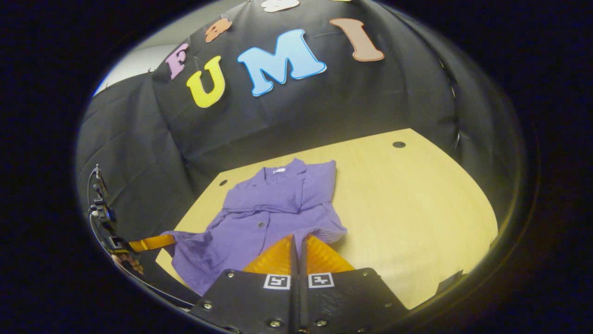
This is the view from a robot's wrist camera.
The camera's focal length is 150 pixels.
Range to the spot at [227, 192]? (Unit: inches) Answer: That's 22.0 inches.
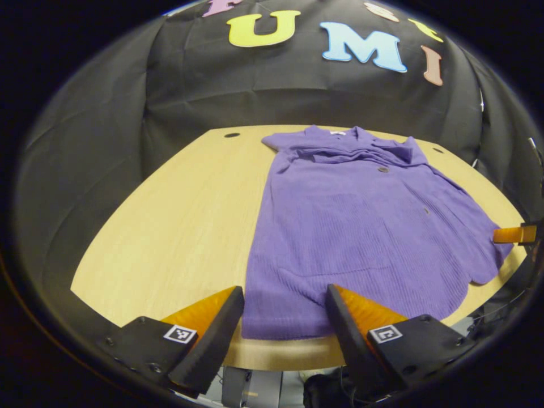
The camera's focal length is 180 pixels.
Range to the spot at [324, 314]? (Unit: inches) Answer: That's 5.1 inches.
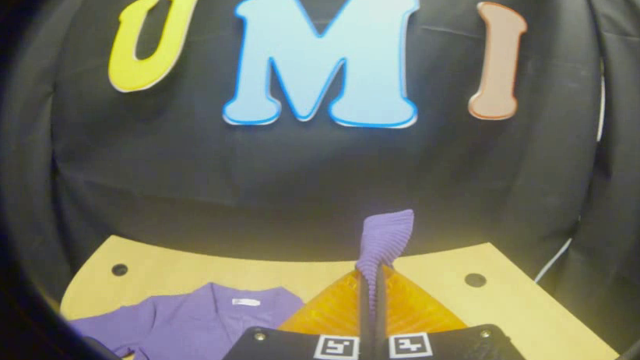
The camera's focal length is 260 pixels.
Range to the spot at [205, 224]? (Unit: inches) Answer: That's 20.7 inches.
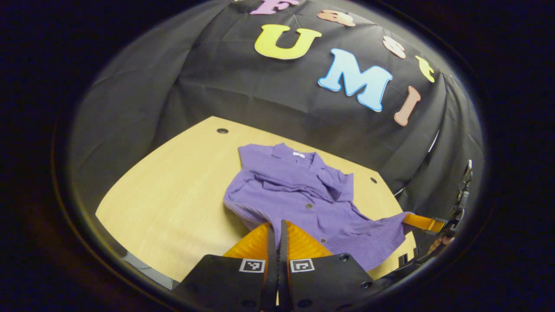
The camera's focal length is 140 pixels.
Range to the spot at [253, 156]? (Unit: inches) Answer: That's 19.5 inches.
